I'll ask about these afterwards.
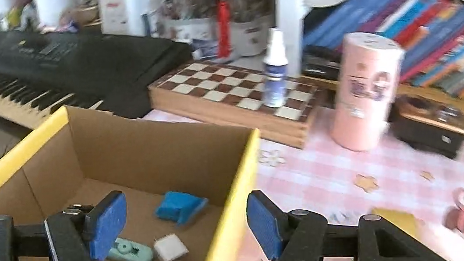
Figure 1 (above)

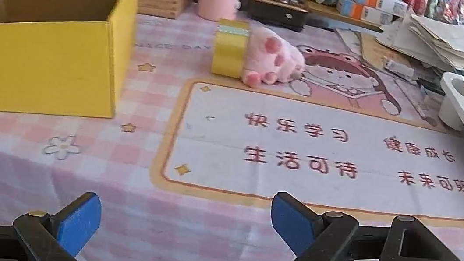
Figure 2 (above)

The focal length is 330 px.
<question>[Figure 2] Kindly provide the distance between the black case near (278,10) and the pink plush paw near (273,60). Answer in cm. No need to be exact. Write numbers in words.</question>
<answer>twenty-nine centimetres</answer>
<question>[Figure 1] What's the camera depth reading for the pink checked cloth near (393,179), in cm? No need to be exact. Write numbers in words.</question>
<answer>thirty-eight centimetres</answer>
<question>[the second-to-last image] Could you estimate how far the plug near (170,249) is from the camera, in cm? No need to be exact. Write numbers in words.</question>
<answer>thirty centimetres</answer>
